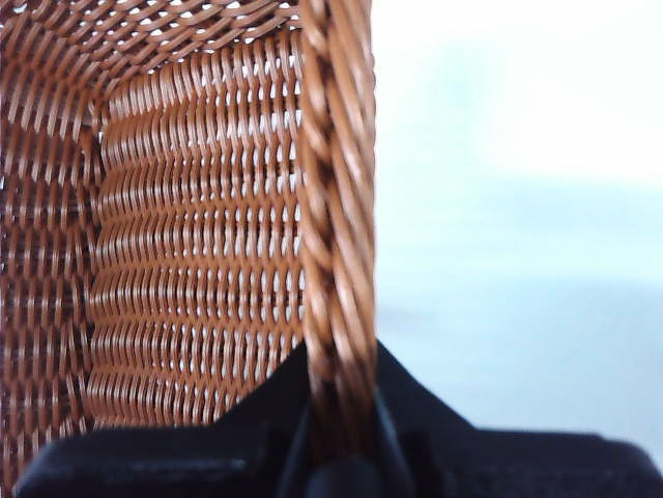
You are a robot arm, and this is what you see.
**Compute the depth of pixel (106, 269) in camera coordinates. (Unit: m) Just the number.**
0.23

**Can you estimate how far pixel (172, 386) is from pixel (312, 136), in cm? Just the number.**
15

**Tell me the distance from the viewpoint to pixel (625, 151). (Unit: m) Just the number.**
0.23

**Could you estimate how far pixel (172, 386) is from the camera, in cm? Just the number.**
20

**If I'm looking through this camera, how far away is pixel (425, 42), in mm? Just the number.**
283

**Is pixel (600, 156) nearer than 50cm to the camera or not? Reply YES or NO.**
YES

